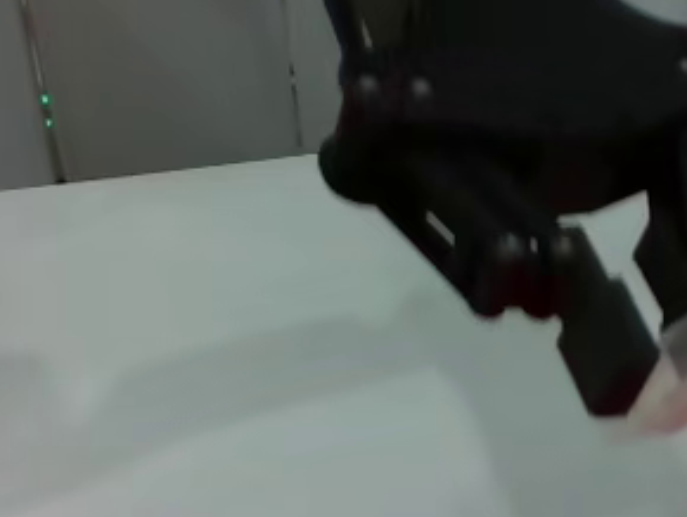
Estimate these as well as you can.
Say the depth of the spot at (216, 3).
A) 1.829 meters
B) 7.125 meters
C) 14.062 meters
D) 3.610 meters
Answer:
A) 1.829 meters
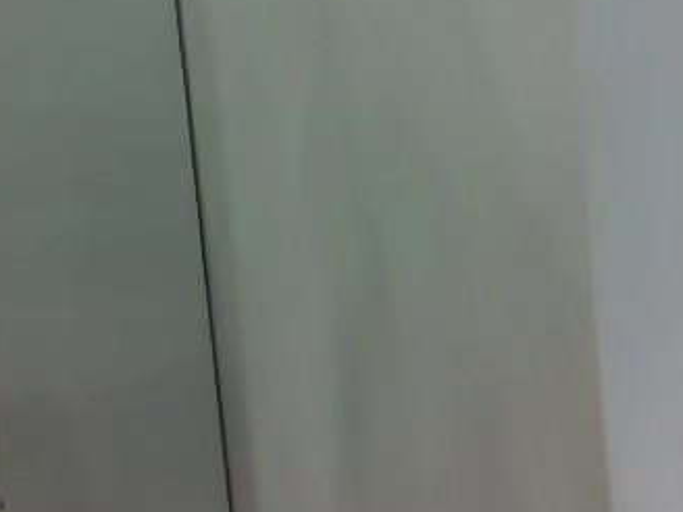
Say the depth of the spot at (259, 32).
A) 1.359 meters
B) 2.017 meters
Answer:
A) 1.359 meters
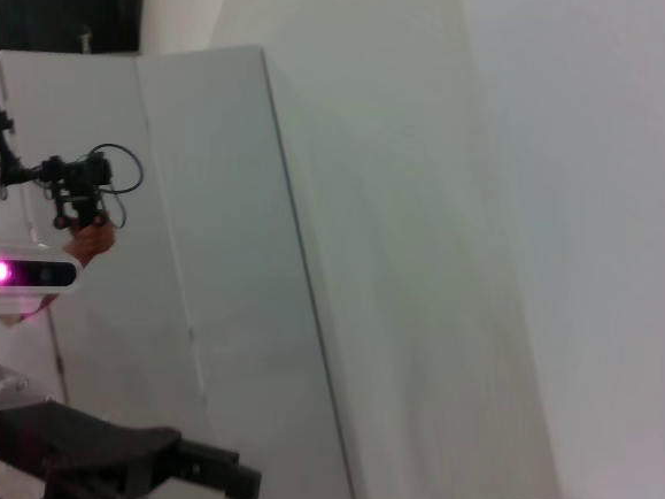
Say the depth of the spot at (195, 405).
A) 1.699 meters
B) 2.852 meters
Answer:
A) 1.699 meters
